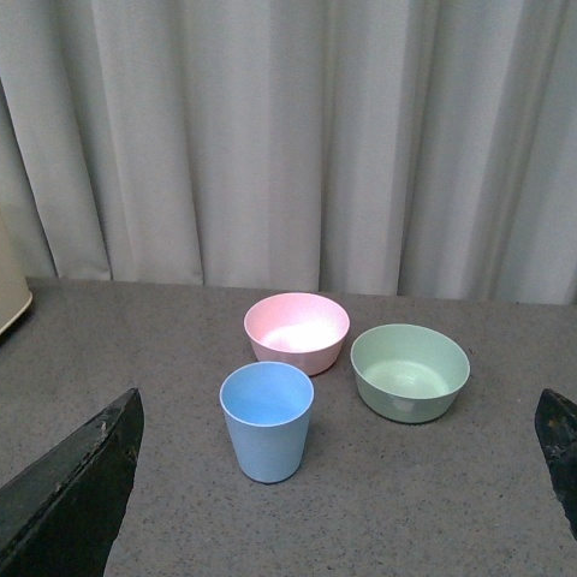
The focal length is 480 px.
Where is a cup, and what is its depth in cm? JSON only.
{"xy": [267, 397], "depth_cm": 43.7}
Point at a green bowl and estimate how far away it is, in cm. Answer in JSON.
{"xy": [411, 369], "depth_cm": 53.4}
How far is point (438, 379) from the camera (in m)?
0.51
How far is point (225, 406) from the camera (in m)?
0.38
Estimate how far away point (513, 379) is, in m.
0.53
